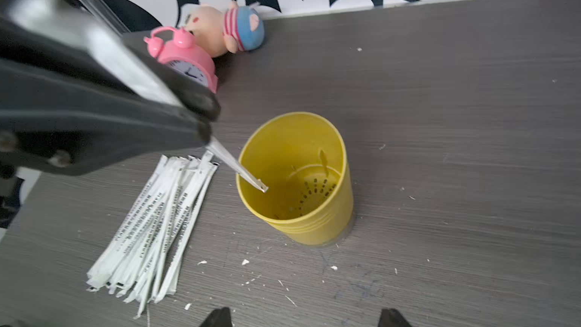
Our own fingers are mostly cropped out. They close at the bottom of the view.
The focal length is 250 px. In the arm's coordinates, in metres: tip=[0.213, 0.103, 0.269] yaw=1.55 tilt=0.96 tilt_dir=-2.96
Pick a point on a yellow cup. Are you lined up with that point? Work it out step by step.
Yellow cup: at (307, 218)
Spot straight below the gripper: (367, 315)
Offset right in the picture ≈ -0.034 m
Offset up in the picture ≈ 0.073 m
Picture right, in the arm's axes = (cos(yaw), sin(yaw)) = (cos(1.55), sin(1.55)) = (0.021, 1.000)
Picture up, in the arm's axes = (-sin(yaw), cos(yaw)) = (-1.000, 0.021)
Move = offset right × picture right + offset up × picture up = -0.034 × (0.021, 1.000) + 0.073 × (-1.000, 0.021) = (-0.074, -0.032) m
Goal = tip + move = (0.213, 0.103) + (-0.074, -0.032) = (0.139, 0.071) m
Length of the move = √((-0.074)² + (-0.032)²) = 0.081 m
Lined up (within 0.02 m)? 0.081 ≥ 0.02, so no
